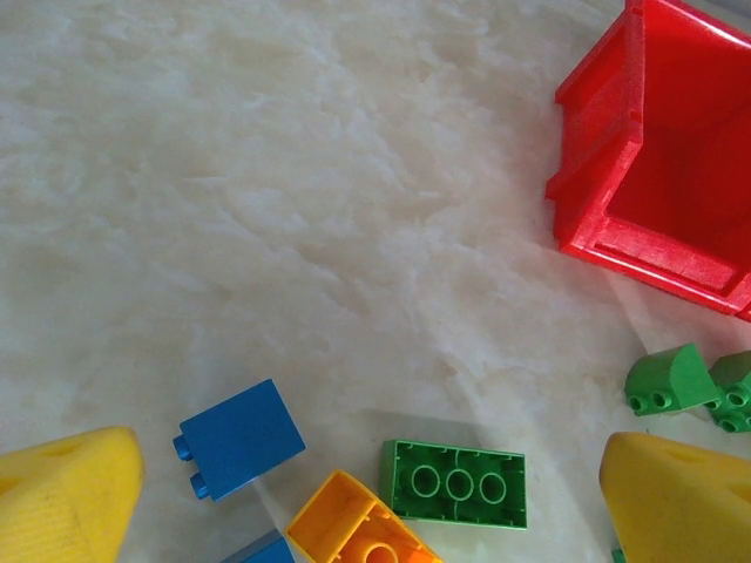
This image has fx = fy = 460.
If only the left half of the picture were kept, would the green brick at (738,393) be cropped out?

yes

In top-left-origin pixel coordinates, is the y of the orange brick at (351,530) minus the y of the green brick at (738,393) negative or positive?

positive

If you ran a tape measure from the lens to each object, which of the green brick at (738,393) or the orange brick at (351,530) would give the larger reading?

the green brick

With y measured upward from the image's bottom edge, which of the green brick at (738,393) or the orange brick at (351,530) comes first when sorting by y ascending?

the orange brick

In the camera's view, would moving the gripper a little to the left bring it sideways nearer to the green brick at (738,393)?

no

